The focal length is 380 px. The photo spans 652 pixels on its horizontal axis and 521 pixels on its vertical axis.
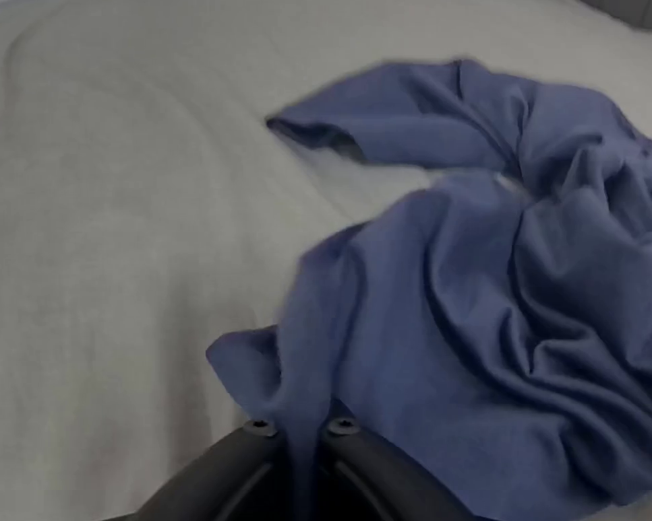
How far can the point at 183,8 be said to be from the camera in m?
0.453

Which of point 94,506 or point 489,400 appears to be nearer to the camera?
point 94,506

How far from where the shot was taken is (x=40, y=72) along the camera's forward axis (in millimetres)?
301

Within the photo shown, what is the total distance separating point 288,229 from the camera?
8.19 inches

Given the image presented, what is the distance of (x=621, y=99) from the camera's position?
0.428 m

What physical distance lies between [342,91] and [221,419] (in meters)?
0.252

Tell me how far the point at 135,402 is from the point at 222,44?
14.19 inches

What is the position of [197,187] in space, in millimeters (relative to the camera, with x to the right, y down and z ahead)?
(-76, -43, 216)

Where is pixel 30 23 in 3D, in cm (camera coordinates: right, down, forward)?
(-49.6, -39.7, 43.1)

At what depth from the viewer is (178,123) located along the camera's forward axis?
25.4cm

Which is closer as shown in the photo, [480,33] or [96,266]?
[96,266]

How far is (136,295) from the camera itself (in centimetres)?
17.1

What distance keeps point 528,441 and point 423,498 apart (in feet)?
0.409

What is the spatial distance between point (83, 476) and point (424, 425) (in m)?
0.145

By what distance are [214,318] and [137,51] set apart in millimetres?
333

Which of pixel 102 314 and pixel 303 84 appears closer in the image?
pixel 102 314

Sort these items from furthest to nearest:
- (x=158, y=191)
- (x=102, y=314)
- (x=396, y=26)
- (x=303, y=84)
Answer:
(x=396, y=26) → (x=303, y=84) → (x=158, y=191) → (x=102, y=314)

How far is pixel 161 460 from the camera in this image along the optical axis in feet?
0.430

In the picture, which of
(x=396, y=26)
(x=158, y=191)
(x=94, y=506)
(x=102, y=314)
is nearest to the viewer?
(x=94, y=506)

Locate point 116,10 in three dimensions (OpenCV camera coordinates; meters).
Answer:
(-0.322, -0.388, 0.449)

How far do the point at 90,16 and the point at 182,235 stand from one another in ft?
1.697

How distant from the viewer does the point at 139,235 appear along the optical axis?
0.190 meters

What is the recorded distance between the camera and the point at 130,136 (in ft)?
0.787
